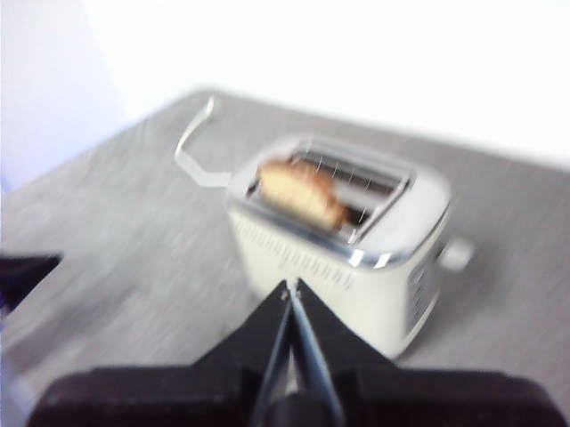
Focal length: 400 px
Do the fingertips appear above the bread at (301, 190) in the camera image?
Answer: no
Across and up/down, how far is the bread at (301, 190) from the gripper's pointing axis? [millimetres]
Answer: right 9 mm and down 58 mm
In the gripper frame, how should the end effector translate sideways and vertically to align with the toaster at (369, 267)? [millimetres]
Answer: right 72 mm and down 112 mm
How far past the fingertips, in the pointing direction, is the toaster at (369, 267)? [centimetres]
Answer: approx. 22.7 cm
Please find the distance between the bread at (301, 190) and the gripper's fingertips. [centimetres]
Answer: approx. 29.9 cm
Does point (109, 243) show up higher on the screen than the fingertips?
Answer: yes
